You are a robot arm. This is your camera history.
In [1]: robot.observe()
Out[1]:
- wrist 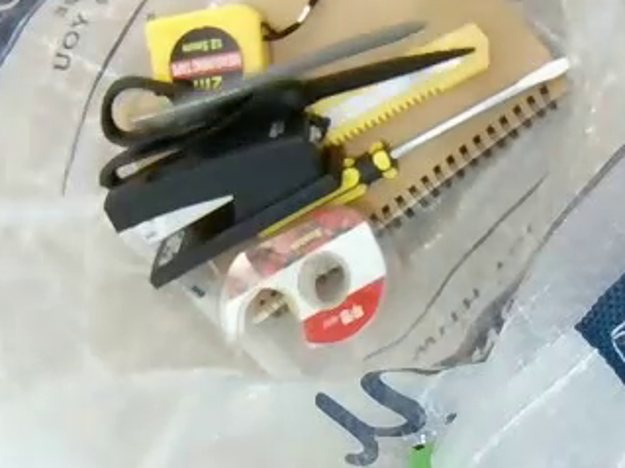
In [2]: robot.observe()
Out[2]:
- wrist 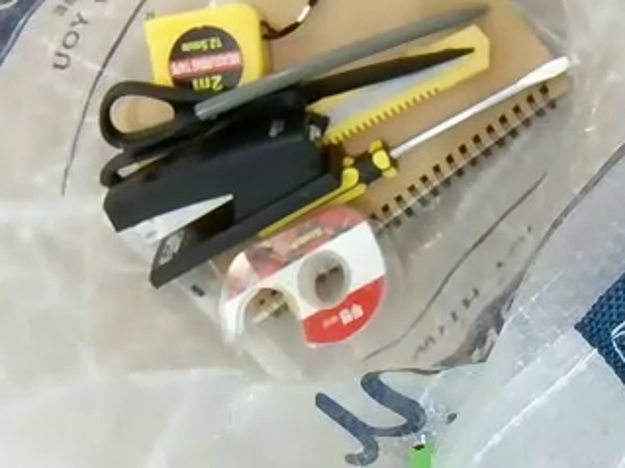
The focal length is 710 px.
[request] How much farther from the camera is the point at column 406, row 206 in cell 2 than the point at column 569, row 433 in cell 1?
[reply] 244 mm
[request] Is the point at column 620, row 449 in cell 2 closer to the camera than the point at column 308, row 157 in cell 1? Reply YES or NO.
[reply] YES
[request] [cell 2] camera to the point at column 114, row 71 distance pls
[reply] 347 mm
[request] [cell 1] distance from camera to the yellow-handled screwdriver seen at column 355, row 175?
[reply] 329 mm
